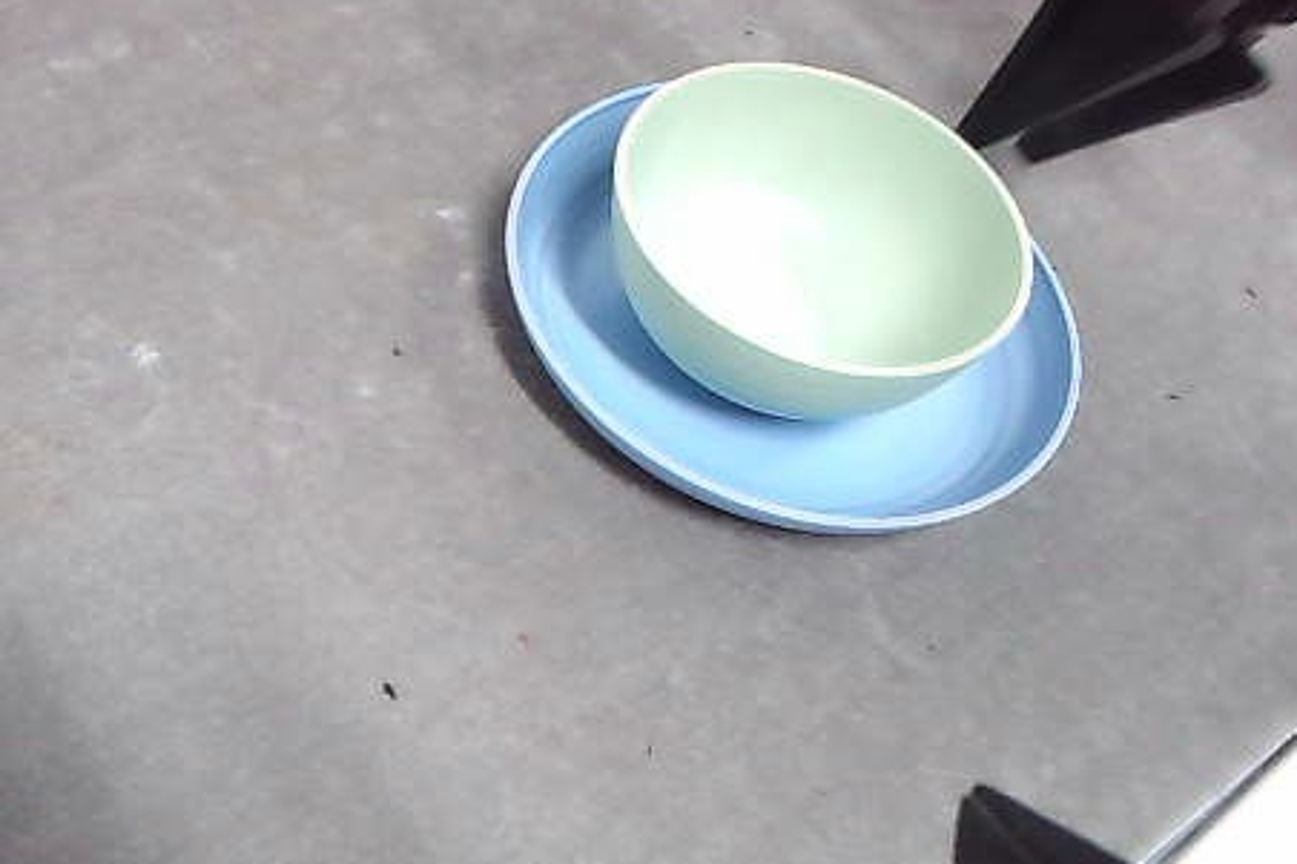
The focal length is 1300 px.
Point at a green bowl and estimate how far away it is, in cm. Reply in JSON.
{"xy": [824, 256], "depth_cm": 48.6}
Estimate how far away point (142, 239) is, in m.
0.434
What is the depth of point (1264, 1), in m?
0.417
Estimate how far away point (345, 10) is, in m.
0.520
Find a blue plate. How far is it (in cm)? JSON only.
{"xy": [939, 457], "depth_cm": 43.4}
